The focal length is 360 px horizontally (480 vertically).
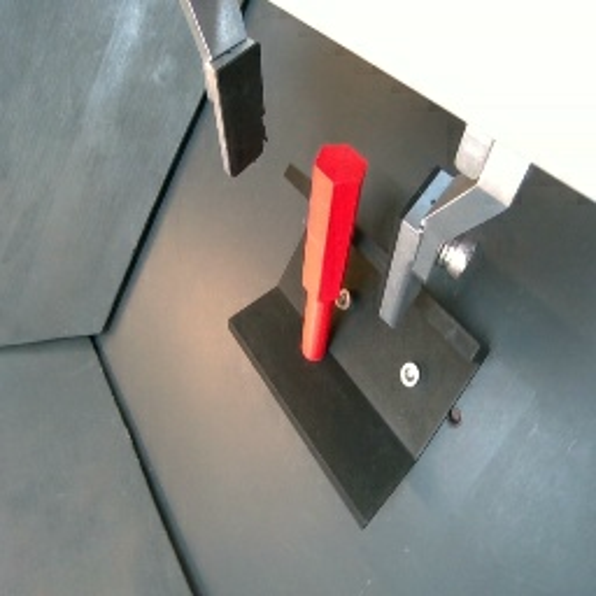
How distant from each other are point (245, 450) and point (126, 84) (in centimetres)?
24.6

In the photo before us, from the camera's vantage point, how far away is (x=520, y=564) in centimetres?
17.0

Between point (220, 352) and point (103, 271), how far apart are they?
0.147 m

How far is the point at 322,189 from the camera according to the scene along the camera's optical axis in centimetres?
14.9

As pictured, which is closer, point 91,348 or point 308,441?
point 308,441

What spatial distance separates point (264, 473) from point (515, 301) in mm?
174

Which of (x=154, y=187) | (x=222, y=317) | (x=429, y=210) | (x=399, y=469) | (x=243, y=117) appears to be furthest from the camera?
(x=154, y=187)

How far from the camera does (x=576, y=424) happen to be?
0.164m

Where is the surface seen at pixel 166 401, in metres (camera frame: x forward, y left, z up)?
(0.311, 0.107, -0.067)

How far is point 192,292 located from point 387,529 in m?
0.200

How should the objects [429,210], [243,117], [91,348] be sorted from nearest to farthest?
1. [429,210]
2. [243,117]
3. [91,348]

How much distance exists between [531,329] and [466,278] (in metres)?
0.035

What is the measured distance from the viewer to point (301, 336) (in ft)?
0.752

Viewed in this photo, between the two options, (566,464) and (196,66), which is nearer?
(566,464)

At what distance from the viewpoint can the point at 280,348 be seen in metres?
0.223

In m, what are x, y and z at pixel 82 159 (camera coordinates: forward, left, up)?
(0.318, 0.184, 0.092)

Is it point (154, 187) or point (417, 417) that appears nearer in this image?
point (417, 417)

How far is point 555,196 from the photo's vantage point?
17.5cm

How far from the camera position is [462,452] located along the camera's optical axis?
0.614 ft

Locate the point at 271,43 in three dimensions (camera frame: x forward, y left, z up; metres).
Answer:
(0.283, 0.016, 0.150)

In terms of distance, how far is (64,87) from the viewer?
30.3 cm

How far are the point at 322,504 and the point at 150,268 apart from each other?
0.730 feet

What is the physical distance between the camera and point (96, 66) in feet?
0.983
